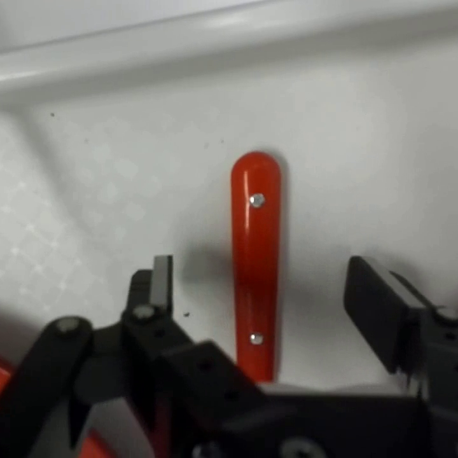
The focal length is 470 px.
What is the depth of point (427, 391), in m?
0.091
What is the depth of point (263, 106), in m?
0.170
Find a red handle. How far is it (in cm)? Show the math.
Pixel: (255, 254)
Edges: (233, 267), (279, 267)
Span in the image = 279 − 233 = 46 px
Real span ≈ 1.7 cm
Distance from the camera = focal length × real span ÷ span in the image = 470 × 1.7 ÷ 46 = 17.4 cm
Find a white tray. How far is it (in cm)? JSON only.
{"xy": [402, 159], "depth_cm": 17.1}
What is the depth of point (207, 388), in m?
0.088
